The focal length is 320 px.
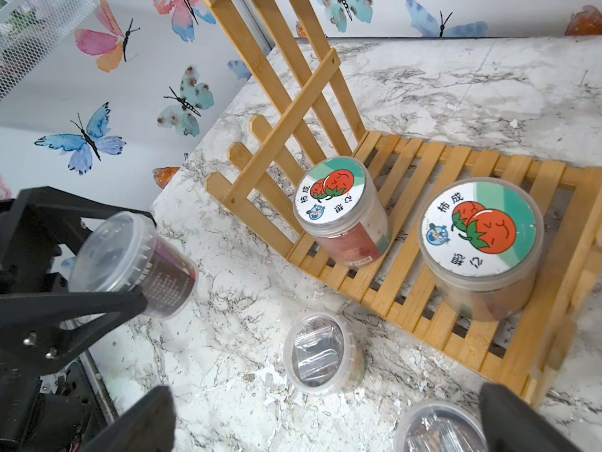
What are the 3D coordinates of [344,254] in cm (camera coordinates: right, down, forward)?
(4.8, 2.8, 34.0)

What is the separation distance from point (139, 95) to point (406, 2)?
547 mm

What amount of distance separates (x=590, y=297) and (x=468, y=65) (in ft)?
1.10

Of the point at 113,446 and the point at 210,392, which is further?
the point at 210,392

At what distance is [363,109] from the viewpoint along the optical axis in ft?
1.70

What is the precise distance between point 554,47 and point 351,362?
0.45 meters

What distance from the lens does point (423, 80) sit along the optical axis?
48.2 cm

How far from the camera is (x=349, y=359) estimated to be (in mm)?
279

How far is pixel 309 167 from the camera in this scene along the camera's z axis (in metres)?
0.52

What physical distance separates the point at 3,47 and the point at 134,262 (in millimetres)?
392

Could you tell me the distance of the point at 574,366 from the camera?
0.25m

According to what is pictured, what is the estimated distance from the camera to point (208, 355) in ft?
1.43

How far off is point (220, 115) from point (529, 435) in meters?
0.76

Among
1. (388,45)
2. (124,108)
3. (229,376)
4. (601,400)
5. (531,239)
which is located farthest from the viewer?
(124,108)

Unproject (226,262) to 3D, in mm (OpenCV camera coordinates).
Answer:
(-113, 52, 504)

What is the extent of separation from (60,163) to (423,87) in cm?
66.9

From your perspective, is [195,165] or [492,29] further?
[195,165]

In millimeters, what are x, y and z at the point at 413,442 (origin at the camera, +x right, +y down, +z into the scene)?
(83, 147, 230)

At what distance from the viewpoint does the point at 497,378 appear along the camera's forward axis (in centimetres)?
25.2

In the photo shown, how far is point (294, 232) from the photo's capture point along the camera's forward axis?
0.47 meters

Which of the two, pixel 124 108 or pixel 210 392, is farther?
pixel 124 108

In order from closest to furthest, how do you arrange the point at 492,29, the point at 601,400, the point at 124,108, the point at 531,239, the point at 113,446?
the point at 113,446 → the point at 531,239 → the point at 601,400 → the point at 492,29 → the point at 124,108

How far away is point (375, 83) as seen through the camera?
533mm
